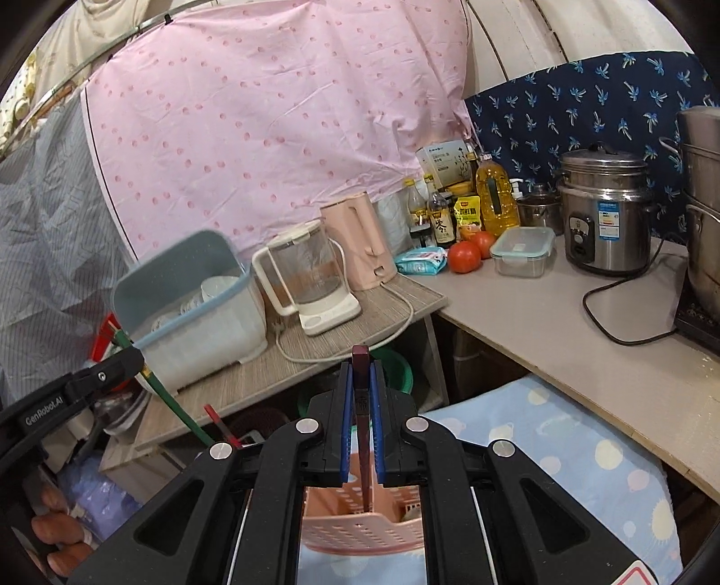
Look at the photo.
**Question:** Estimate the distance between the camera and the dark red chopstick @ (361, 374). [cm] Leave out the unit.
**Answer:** 11.6

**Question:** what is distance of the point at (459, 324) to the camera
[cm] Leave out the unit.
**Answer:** 52.3

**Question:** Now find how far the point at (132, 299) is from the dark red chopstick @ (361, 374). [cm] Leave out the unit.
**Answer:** 78.3

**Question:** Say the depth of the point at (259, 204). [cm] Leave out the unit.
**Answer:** 72.3

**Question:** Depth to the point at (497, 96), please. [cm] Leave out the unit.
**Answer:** 67.9

